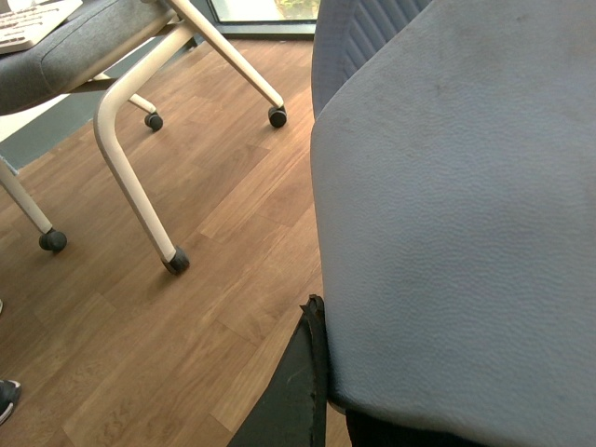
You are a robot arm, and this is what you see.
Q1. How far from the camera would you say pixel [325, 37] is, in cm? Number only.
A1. 11.1

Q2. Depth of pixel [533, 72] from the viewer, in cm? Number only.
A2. 6.3

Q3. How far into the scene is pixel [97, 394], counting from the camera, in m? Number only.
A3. 0.695

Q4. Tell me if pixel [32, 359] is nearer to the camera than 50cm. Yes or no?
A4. no

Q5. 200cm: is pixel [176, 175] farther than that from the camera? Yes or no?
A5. no

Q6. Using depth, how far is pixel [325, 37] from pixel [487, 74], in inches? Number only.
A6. 2.4

